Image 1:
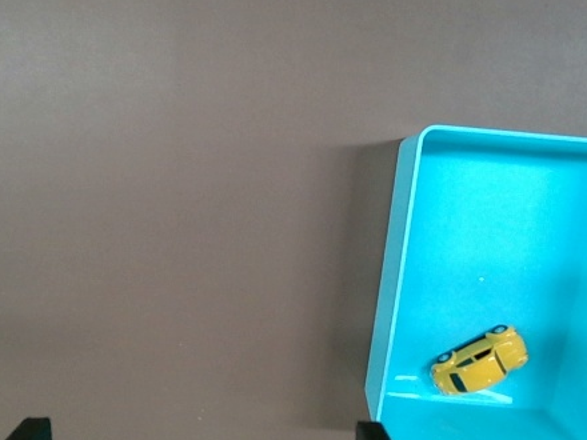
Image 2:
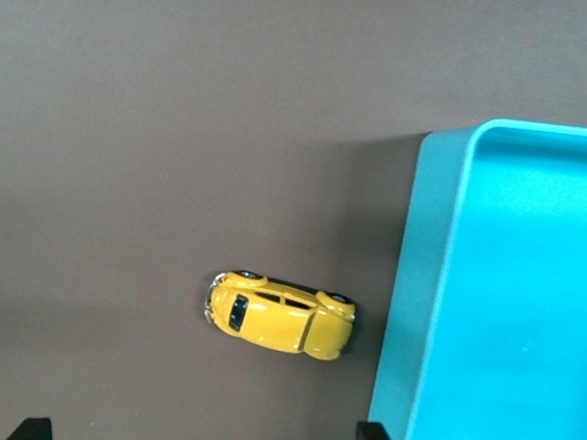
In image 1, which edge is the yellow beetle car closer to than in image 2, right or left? right
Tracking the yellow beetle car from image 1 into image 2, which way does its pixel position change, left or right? left
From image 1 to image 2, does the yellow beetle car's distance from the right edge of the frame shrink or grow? grow
